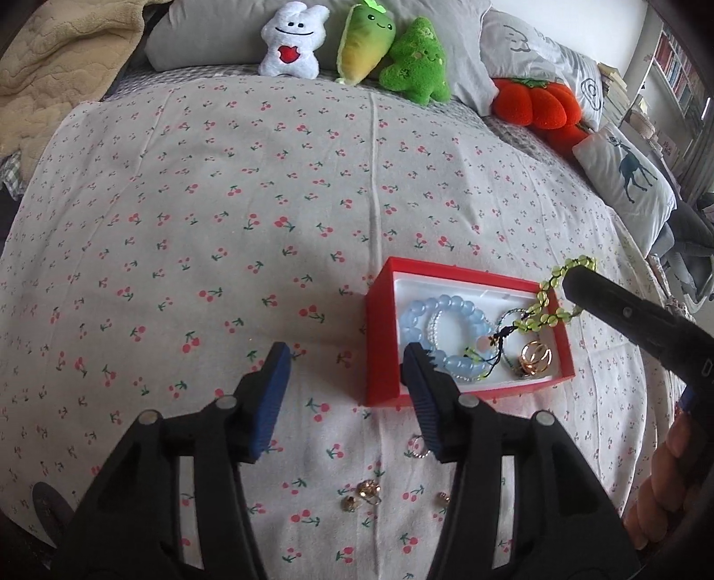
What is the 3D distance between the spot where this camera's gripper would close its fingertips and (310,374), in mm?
56

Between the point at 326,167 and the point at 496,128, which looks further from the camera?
the point at 496,128

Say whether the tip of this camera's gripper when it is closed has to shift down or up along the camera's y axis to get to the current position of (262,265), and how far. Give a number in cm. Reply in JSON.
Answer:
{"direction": "up", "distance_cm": 4.7}

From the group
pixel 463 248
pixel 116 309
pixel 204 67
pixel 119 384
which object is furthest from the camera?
pixel 204 67

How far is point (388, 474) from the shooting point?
5.94 inches

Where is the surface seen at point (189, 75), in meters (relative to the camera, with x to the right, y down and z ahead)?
(-0.328, -0.433, 0.386)

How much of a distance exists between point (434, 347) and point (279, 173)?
225mm

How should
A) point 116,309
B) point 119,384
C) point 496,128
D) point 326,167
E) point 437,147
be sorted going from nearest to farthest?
1. point 119,384
2. point 116,309
3. point 326,167
4. point 437,147
5. point 496,128

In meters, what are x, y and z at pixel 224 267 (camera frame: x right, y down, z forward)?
(-0.095, -0.010, 0.202)

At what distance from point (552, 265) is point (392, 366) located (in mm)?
322

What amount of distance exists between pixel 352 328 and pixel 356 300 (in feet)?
0.08

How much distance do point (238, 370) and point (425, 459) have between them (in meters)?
0.15

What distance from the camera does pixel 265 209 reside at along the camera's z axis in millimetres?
234

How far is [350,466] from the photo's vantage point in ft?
0.48

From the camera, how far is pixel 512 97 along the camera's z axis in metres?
0.53

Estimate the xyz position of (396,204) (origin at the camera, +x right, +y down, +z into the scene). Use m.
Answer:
(0.053, -0.080, 0.275)

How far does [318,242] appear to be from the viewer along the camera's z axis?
0.753ft

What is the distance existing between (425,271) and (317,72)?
45.0 cm

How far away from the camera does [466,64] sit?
1.493 feet

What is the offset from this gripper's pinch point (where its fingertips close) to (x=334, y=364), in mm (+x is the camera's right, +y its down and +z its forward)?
(-7, 23, 53)

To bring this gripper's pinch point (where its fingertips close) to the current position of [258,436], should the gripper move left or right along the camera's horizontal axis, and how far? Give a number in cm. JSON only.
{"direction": "left", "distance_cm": 2.5}

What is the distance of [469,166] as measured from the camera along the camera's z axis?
1.073 feet

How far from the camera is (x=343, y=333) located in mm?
198

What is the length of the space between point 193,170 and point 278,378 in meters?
0.25

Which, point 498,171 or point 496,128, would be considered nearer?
point 498,171

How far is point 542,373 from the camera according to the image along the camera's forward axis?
0.18 m
